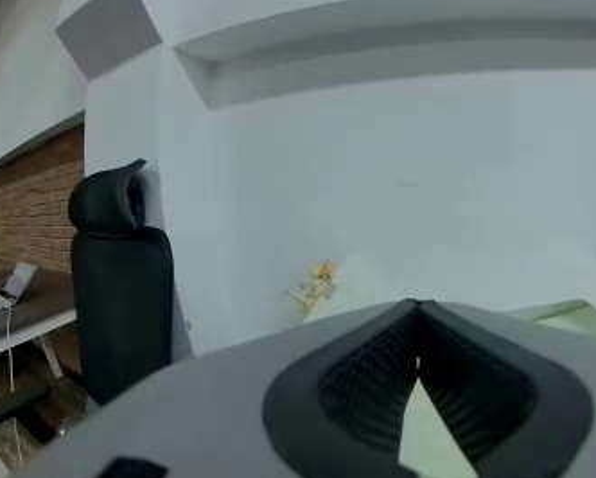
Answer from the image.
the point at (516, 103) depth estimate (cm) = 46.2
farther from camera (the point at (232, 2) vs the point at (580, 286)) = point at (232, 2)
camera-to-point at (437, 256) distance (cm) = 64.3
